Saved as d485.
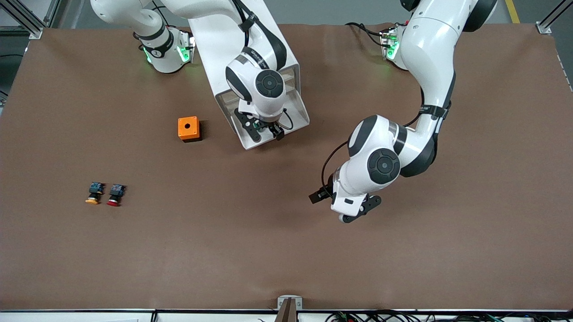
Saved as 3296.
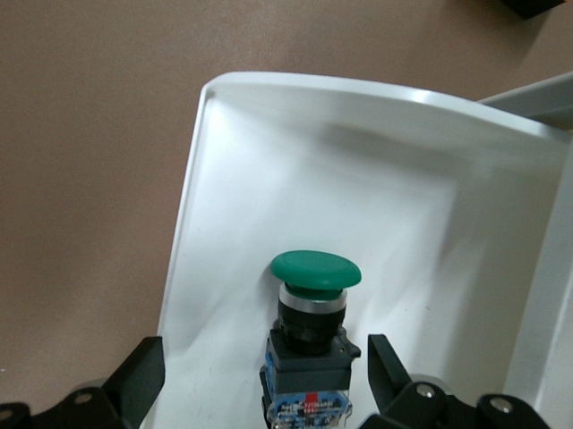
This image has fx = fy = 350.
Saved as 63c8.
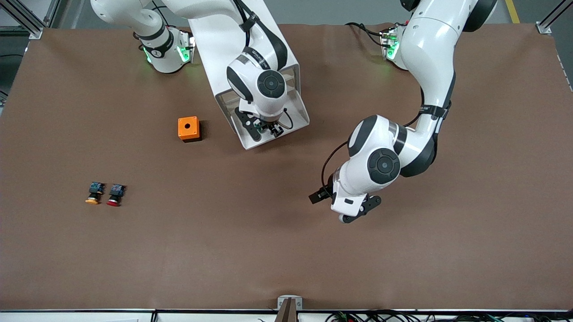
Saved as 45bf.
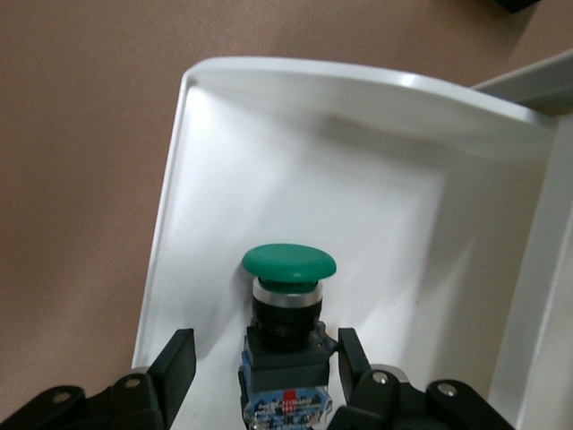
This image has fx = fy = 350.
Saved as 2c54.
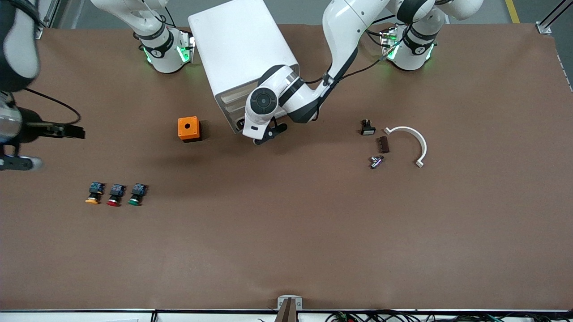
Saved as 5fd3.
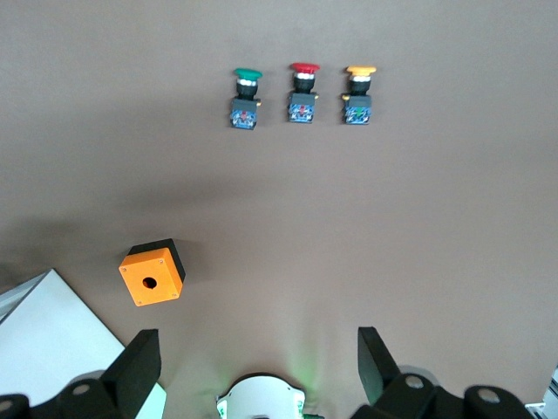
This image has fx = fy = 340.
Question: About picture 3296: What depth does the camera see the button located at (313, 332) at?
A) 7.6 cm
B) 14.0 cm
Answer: B)

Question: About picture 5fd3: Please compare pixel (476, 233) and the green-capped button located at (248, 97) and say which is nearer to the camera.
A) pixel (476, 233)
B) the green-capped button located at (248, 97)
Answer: B)

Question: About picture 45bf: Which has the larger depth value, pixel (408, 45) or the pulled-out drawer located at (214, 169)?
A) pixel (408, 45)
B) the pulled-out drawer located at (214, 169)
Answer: A)

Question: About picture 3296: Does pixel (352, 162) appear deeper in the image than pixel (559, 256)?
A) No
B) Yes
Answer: B)

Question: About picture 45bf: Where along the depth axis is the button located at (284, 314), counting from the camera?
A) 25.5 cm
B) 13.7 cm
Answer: B)

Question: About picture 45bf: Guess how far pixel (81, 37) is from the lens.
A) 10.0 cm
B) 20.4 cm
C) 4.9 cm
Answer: B)

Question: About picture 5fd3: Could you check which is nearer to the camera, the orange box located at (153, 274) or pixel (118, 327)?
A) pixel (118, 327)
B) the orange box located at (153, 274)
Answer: B)

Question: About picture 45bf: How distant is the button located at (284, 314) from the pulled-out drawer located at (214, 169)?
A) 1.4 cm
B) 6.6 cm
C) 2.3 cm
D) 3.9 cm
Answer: B)

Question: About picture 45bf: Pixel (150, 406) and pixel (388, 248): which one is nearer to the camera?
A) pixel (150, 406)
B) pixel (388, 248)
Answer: A)

